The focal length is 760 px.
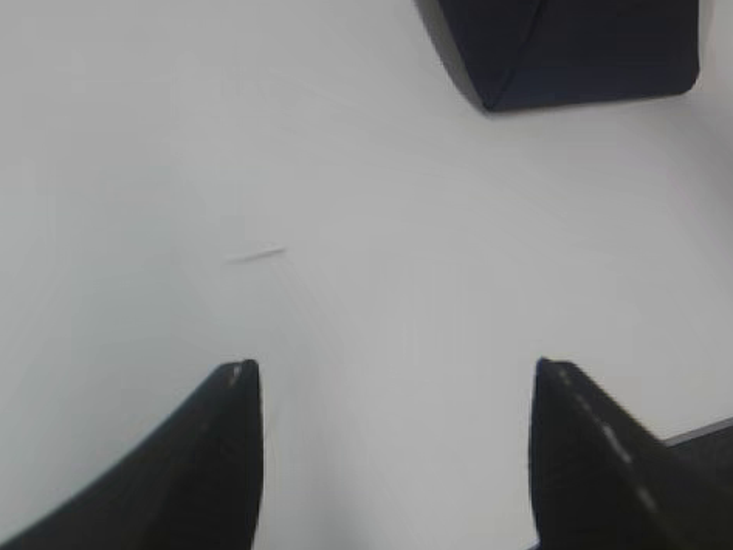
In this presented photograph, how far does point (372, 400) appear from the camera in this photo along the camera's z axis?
0.374m

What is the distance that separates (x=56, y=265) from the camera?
0.414 metres

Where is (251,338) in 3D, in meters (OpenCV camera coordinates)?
(-0.058, 0.032, 0.391)

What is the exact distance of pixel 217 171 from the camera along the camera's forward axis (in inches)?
17.60

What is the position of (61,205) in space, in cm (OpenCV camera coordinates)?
(-17.3, -4.0, 43.4)

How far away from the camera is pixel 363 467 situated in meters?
0.358

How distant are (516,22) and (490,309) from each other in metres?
0.161

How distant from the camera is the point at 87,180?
443mm

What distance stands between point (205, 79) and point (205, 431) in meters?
0.425

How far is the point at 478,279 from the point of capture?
1.339 ft

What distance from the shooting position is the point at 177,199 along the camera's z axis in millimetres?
437

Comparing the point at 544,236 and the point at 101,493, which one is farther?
the point at 544,236

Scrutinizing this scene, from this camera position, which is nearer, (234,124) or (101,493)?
(101,493)

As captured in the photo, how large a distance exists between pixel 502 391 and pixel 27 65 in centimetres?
36.4

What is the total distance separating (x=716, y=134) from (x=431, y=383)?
9.43 inches

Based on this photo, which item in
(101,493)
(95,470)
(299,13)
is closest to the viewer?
(101,493)

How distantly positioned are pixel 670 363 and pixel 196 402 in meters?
0.329

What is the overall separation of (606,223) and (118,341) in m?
0.269

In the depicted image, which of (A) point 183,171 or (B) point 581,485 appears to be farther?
(A) point 183,171

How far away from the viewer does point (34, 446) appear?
0.364m

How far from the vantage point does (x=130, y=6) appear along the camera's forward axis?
0.521 m

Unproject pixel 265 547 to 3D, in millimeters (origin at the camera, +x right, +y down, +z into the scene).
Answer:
(-43, 117, 341)

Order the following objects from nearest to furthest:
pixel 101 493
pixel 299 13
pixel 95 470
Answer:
pixel 101 493
pixel 95 470
pixel 299 13
